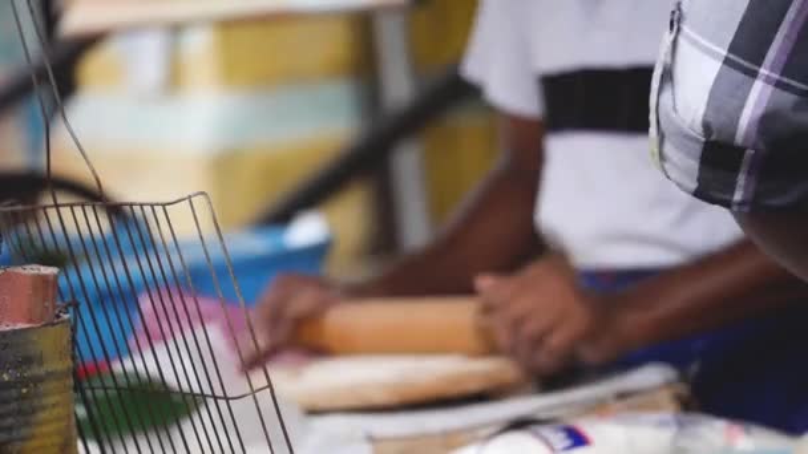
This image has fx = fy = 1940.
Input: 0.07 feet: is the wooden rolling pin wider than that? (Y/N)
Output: Y
